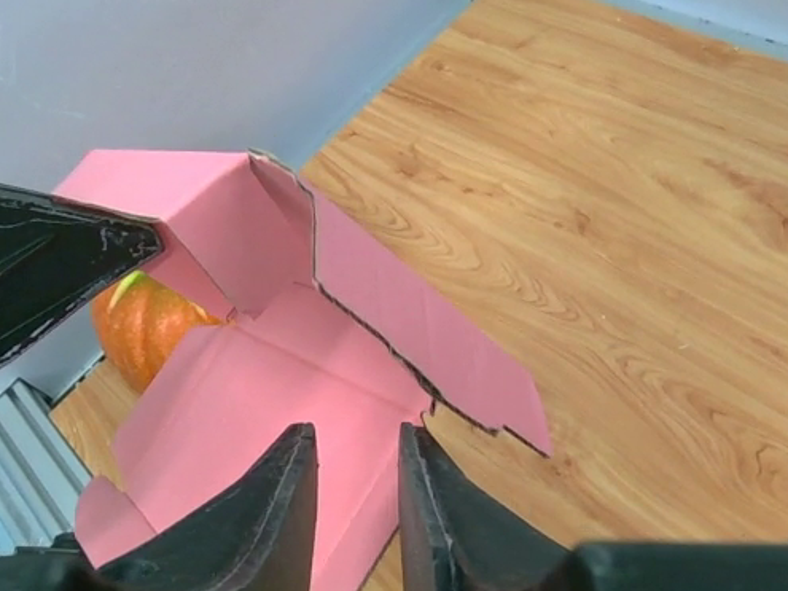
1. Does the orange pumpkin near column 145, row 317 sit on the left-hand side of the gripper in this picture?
Yes.
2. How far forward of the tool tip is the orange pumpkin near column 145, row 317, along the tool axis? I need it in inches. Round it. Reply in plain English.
Moving straight along its axis, the tool tip reaches the level of the orange pumpkin near column 145, row 317 after 11 in.
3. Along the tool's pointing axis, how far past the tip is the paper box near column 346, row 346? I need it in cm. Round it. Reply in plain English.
Along the gripper's pointing direction, the paper box near column 346, row 346 lies ahead of the fingertips by 6 cm.
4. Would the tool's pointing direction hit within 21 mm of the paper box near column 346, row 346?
No.
